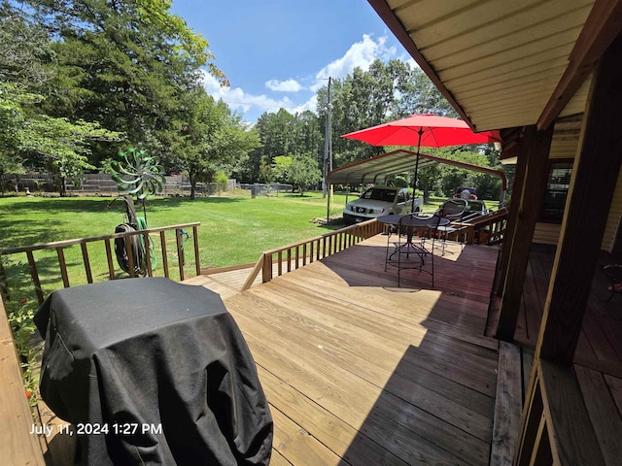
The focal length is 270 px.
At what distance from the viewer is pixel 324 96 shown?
111 ft

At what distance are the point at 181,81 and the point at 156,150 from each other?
13.4 feet

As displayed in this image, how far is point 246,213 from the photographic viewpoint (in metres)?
12.8

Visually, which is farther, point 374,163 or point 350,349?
point 374,163

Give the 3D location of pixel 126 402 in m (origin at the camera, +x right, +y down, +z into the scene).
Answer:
(-0.63, 0.58, 0.94)

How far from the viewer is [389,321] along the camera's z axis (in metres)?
2.92

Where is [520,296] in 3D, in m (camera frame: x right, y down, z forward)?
(1.80, 0.55, 2.36)

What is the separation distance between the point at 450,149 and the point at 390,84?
417 inches

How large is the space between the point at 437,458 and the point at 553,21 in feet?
7.26

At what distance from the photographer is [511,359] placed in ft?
7.32

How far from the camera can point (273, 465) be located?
1514 millimetres

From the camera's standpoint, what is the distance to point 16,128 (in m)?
4.85

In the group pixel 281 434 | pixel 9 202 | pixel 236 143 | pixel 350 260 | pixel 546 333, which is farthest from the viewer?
pixel 236 143

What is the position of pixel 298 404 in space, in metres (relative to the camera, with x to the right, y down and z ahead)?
(-0.08, 1.19, 1.91)

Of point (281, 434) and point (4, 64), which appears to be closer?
point (281, 434)

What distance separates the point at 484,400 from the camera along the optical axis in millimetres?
1899

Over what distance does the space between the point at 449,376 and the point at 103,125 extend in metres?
16.3

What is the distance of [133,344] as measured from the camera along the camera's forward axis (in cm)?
101

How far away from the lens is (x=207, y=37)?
1062 cm

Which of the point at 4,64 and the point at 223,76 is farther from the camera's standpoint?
the point at 223,76

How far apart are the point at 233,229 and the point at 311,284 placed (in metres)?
6.08

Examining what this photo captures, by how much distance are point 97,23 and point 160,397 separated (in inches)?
650

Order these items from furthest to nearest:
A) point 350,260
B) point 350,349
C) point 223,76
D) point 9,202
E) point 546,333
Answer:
point 9,202 > point 223,76 > point 350,260 > point 350,349 > point 546,333
